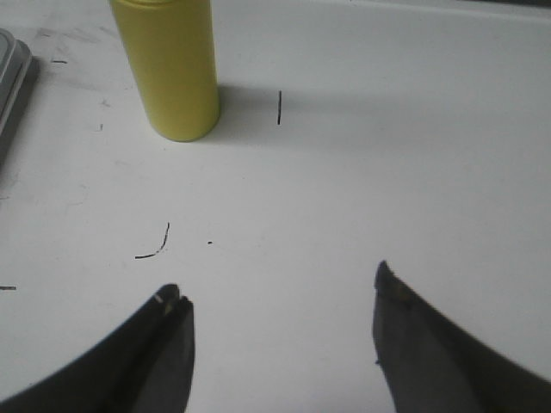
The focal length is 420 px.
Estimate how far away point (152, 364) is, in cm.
8.5
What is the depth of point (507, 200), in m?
0.366
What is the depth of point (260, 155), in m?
0.371
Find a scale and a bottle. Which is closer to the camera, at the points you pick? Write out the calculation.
Scale: at (15, 56), depth: about 35.6 cm
Bottle: at (165, 33), depth: about 26.4 cm
Depths: 26.4 < 35.6
Closer: bottle
